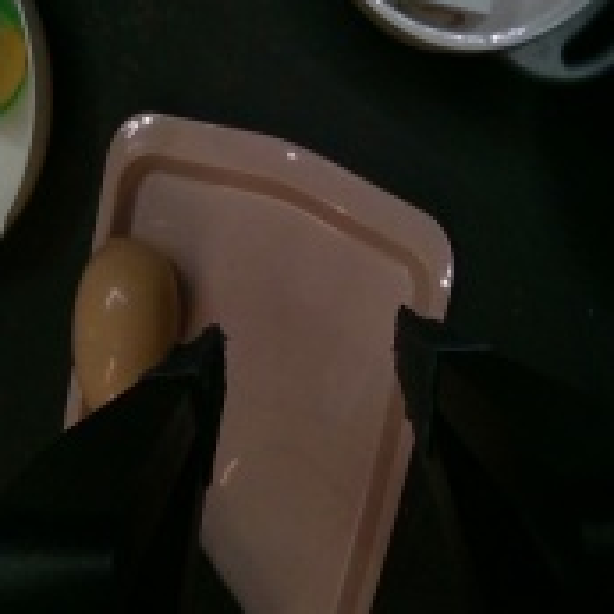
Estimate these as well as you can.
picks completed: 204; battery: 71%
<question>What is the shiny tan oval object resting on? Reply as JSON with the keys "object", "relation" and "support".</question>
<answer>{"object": "tan oval object", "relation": "on", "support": "pink tray"}</answer>
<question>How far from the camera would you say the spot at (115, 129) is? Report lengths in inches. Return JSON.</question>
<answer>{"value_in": 9.8}</answer>
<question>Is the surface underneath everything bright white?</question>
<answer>No, it's dark.</answer>
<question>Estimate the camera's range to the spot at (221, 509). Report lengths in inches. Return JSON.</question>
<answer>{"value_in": 10.5}</answer>
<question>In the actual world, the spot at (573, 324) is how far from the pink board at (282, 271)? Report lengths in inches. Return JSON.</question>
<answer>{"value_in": 5.0}</answer>
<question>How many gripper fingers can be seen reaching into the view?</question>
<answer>There are two gripper fingers in view.</answer>
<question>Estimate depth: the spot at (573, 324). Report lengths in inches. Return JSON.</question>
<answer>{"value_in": 9.6}</answer>
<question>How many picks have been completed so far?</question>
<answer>204 picks</answer>
